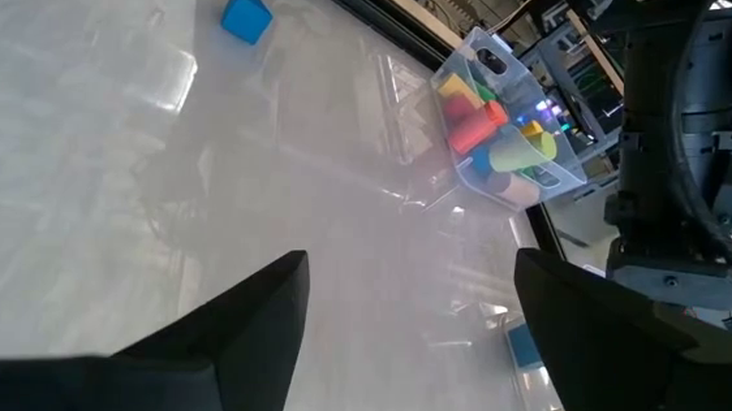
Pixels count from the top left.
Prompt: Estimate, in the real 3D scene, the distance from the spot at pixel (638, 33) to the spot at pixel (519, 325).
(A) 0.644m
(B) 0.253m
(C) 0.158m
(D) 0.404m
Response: B

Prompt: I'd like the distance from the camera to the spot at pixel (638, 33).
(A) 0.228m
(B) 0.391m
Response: A

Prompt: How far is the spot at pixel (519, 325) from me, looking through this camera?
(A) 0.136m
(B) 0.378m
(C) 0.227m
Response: B

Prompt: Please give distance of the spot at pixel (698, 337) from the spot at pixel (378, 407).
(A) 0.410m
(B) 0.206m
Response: B

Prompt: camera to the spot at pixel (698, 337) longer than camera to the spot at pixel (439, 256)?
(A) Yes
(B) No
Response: B

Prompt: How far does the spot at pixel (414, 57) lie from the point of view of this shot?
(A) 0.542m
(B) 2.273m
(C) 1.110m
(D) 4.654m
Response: A

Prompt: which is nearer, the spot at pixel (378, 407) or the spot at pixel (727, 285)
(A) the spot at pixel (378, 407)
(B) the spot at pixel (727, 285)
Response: B

